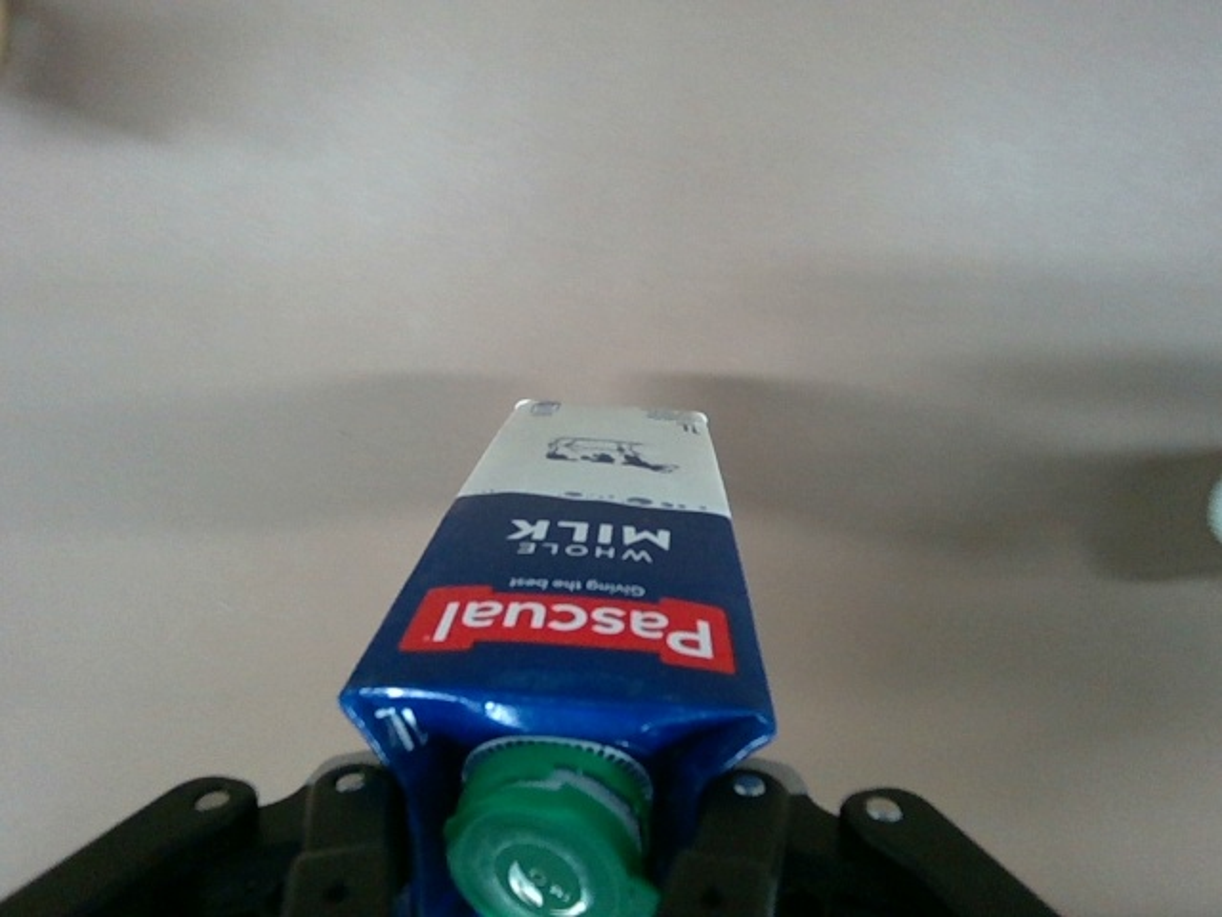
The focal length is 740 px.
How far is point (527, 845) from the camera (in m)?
0.11
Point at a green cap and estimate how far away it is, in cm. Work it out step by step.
Location: (545, 831)
Edges: (445, 827), (646, 827)
Size in the image = 646 - 445 = 201 px
Physical size ≈ 3.2 cm
Depth = focal length * physical size / size in the image = 740 * 3.2 / 201 = 11.8 cm
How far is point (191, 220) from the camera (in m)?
0.42
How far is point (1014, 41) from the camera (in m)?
0.38
